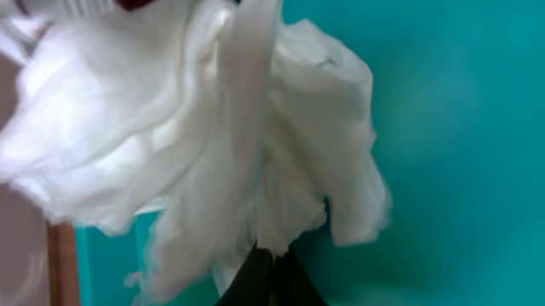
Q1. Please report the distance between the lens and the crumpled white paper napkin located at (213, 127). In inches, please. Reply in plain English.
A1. The depth of the crumpled white paper napkin located at (213, 127) is 3.9 inches.

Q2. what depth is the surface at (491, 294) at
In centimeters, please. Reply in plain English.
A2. The estimated depth of the surface at (491, 294) from the camera is 8.9 centimeters.

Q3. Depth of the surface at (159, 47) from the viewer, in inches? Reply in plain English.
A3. The estimated depth of the surface at (159, 47) from the camera is 4.0 inches.

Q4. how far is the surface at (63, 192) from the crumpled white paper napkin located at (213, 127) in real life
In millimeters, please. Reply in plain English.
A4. Going straight from the crumpled white paper napkin located at (213, 127) to the surface at (63, 192) covers 66 millimeters.

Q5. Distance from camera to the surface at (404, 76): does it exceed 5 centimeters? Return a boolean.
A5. True

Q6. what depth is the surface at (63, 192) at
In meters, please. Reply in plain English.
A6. The camera sees the surface at (63, 192) at a depth of 0.107 meters.

